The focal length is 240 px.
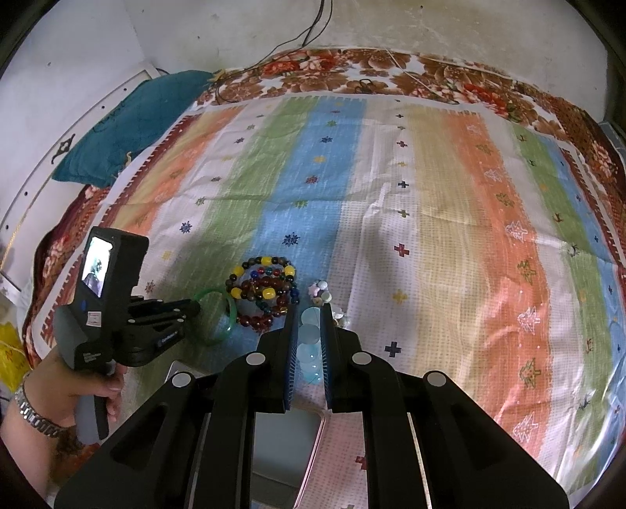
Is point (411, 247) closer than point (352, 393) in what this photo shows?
No

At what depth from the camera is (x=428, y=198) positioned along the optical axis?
30.7 cm

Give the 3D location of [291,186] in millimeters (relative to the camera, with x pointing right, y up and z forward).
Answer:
(-33, 110, 367)

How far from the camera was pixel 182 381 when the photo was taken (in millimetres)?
60

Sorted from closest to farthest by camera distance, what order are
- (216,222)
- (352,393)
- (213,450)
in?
1. (213,450)
2. (352,393)
3. (216,222)

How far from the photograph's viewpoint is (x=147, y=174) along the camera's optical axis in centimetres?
49.5

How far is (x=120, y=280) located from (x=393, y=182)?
1.154 feet

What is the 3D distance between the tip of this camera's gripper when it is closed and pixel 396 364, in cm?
13.2

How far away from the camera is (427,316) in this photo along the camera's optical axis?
0.741 feet

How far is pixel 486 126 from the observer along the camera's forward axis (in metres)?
0.400

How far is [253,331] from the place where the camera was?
25.5 centimetres

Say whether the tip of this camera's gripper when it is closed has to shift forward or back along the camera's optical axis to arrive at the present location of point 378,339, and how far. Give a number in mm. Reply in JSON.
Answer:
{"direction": "forward", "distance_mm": 96}

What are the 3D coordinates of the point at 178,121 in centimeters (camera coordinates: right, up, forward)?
(-45.8, 45.8, 63.4)

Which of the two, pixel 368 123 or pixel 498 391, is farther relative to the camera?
pixel 368 123

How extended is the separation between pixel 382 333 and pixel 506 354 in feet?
0.510

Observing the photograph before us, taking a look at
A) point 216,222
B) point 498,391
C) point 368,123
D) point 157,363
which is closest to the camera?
point 498,391

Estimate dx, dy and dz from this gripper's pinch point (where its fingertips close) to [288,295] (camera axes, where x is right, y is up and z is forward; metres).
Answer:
(-0.028, -0.008, 0.141)

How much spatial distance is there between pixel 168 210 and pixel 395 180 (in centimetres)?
39.7

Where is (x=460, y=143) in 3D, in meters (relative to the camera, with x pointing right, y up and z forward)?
(0.298, 0.227, 0.379)

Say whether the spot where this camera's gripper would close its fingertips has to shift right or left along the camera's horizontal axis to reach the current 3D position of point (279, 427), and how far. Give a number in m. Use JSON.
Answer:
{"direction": "left", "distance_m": 0.025}

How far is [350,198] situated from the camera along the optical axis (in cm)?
32.8

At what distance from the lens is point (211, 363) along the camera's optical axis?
237 millimetres

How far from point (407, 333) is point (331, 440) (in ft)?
0.432

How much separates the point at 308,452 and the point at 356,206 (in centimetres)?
28.5

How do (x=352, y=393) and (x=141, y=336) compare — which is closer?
(x=352, y=393)

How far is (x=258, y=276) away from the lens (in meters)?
0.283

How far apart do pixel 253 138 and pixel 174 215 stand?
231 mm
